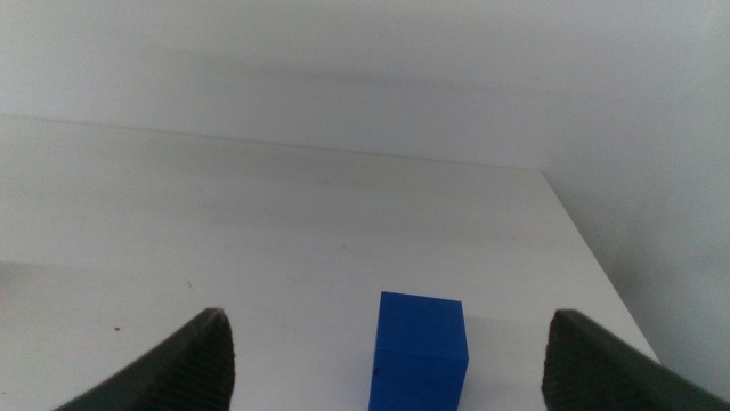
If the gripper moves 5 cm in the direction it points, is it still short of the blue cube, or not? Reply YES or NO.
=> YES
How far laterally do the gripper fingers have to travel to be aligned with the blue cube (centimetres)?
=> Right: 2.4 cm
Teleop check: in the wrist view, should I jog up or down to line up with the blue cube, and how far (centimetres)?
=> Down: 8.9 cm
